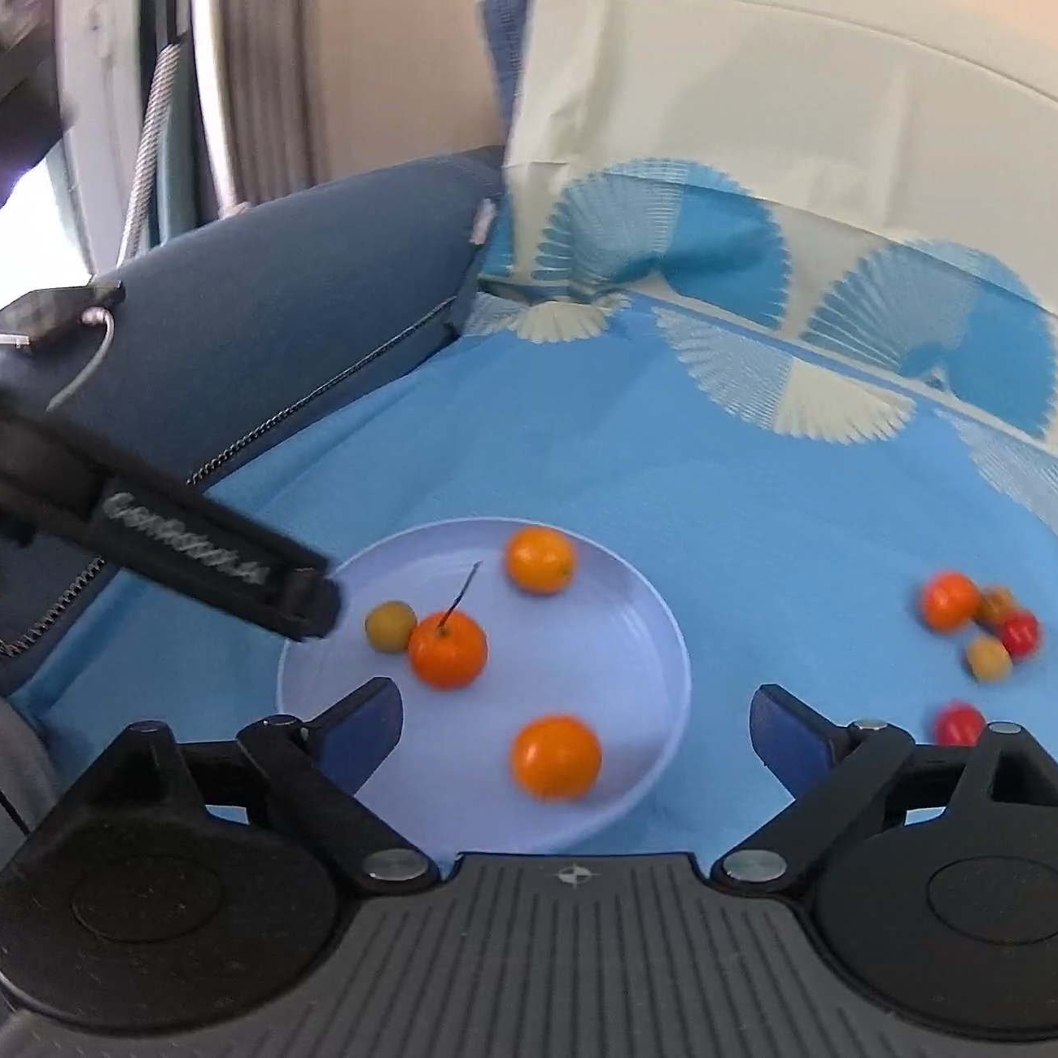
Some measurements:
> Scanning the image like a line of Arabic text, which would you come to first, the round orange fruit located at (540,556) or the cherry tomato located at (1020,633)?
The cherry tomato
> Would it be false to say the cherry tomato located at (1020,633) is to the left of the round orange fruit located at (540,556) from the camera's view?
Yes
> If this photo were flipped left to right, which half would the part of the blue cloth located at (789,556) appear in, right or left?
Left
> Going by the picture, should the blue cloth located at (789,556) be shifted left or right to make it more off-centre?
Right
